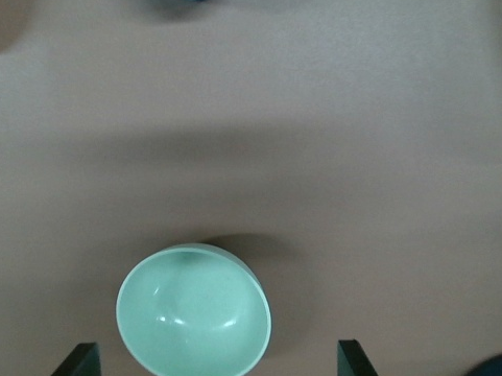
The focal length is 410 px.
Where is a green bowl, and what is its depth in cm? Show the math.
Pixel: (194, 320)
Edges: (125, 344), (261, 290)
Apparent size = sqrt((261 - 125)^2 + (344 - 290)^2) = 146 px
True size ≈ 13.2 cm
Distance = focal length * true size / apparent size = 410 * 13.2 / 146 = 37.1 cm
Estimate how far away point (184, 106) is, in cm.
34.8
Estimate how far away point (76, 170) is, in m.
0.373
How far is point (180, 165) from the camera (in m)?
0.363
